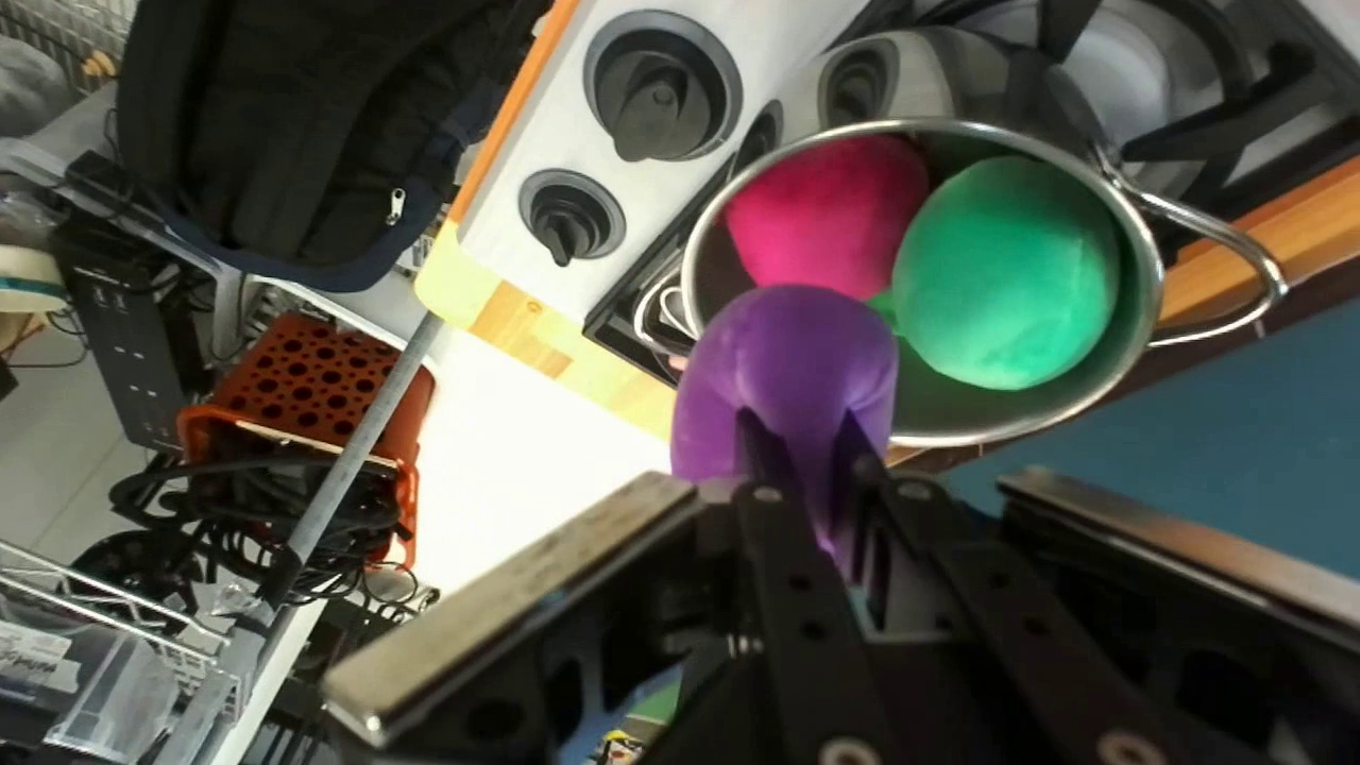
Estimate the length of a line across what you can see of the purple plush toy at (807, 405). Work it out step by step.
True span: about 4.5 cm
Endpoints: (691, 357), (887, 438)
Span in pixels = sqrt((887 - 691)^2 + (438 - 357)^2) = 212 px
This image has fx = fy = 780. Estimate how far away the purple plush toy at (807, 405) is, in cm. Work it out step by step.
Distance = focal length * true span / span in pixels = 780 * 4.5 / 212 = 16.6 cm
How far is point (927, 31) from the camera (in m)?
0.218
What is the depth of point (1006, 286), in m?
0.194
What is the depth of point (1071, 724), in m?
0.073
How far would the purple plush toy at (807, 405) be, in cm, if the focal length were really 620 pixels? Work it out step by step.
Distance = focal length * true span / span in pixels = 620 * 4.5 / 212 = 13.2 cm
